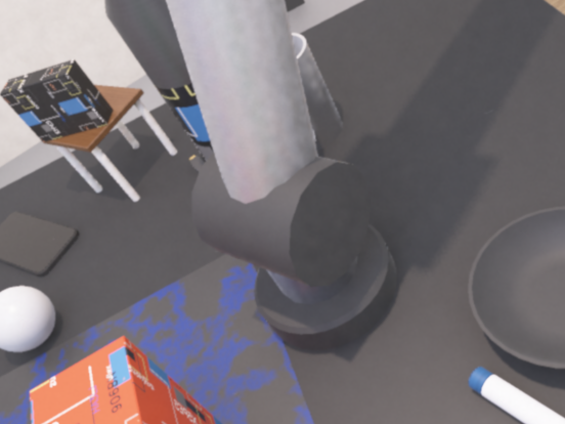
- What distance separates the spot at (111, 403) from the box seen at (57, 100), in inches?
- approx 17 in
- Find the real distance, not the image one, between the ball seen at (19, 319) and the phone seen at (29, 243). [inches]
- About 7 in apart.
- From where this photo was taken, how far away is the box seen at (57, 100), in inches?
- About 29 in.
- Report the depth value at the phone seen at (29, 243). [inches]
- The phone seen at (29, 243) sits about 33 in away.
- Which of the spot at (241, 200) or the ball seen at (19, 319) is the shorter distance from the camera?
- The spot at (241, 200) sits closer.
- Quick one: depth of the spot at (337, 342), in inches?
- 21 in, roughly.
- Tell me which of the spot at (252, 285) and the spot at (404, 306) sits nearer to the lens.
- Should be the spot at (404, 306).
